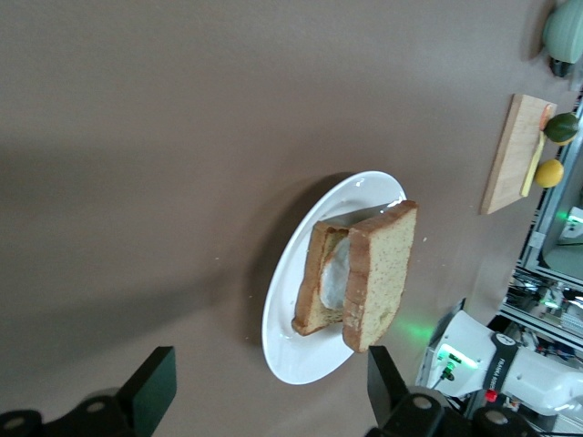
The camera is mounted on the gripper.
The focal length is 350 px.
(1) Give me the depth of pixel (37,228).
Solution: 16.9 cm.
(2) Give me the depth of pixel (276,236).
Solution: 29.3 cm.
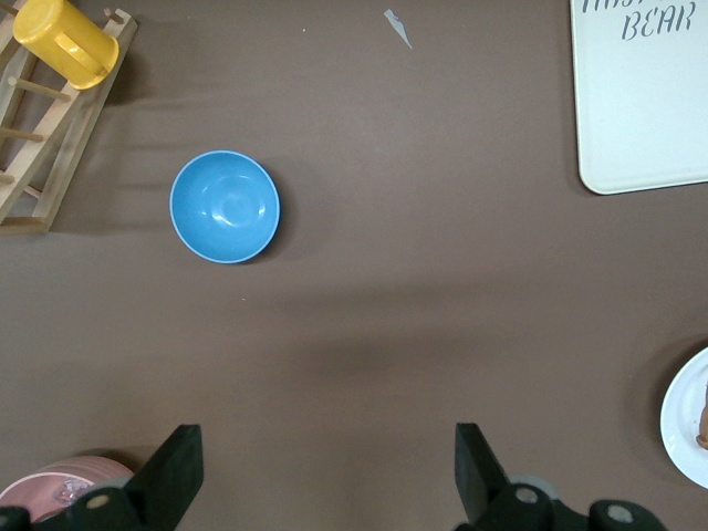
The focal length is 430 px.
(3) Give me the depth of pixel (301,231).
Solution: 56.2 cm.
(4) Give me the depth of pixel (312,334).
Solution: 58.1 cm.
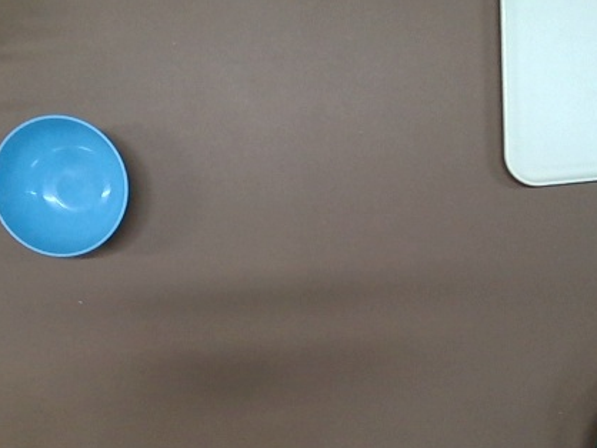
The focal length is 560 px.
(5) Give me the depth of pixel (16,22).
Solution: 54.4 cm.
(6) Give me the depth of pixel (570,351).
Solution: 59.9 cm.
